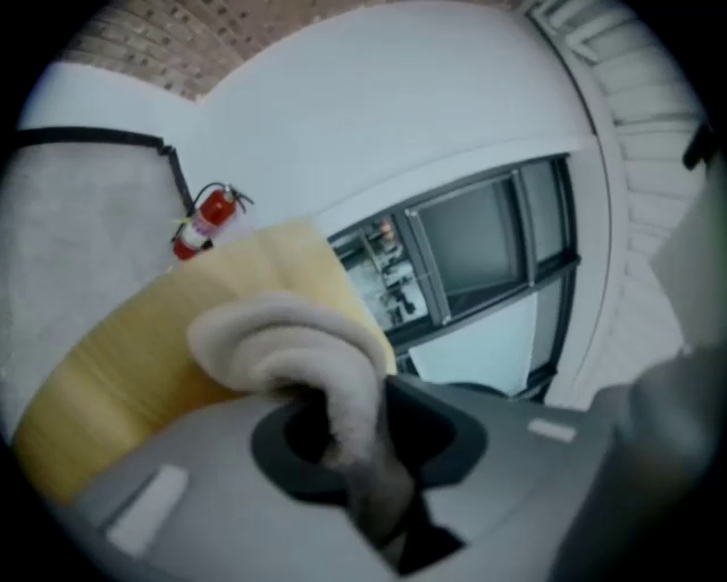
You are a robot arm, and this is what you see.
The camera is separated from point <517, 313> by 112.7 centimetres.
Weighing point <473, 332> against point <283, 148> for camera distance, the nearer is point <283, 148>.
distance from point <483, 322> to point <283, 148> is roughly 162.4 centimetres
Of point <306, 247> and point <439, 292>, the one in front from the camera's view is point <306, 247>.
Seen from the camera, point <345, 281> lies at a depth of 48.5 centimetres.
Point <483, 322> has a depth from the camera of 116.0 centimetres.
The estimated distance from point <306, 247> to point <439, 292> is 95.1 centimetres.
